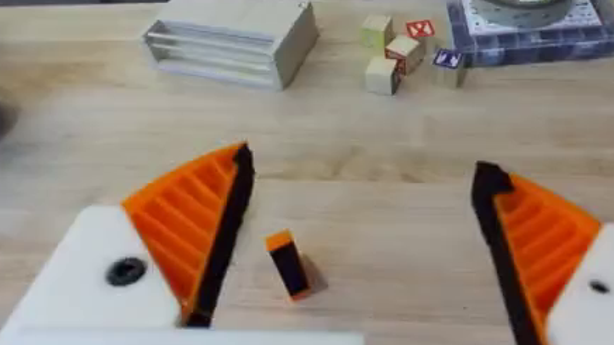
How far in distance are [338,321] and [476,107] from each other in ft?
0.892

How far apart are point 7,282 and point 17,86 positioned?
0.298 m

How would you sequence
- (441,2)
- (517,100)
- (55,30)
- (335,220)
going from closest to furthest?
(335,220)
(517,100)
(441,2)
(55,30)

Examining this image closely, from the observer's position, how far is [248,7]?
63.2cm

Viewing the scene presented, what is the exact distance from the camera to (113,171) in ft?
1.886

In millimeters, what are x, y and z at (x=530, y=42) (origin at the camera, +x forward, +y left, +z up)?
(546, -249, 144)

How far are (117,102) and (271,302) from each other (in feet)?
1.109

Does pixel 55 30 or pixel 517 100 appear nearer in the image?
pixel 517 100

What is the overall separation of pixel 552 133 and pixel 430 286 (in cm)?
21.2

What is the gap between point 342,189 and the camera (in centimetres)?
50.8

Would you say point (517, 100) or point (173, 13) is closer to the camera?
point (517, 100)

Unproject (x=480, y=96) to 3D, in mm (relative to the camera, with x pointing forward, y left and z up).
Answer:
(550, -192, 84)

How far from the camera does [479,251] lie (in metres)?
0.442

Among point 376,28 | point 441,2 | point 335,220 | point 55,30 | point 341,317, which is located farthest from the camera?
point 55,30

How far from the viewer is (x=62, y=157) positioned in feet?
1.974

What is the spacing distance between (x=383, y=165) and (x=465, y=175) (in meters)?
0.081

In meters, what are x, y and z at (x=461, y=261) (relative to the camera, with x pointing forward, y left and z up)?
(0.440, -0.133, -0.077)

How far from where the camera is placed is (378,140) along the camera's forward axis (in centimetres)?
53.7

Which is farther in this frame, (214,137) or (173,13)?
(173,13)

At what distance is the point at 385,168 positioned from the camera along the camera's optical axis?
0.514 metres

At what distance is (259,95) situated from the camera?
2.004 ft

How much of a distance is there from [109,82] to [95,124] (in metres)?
0.073

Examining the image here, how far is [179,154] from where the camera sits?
0.572 m
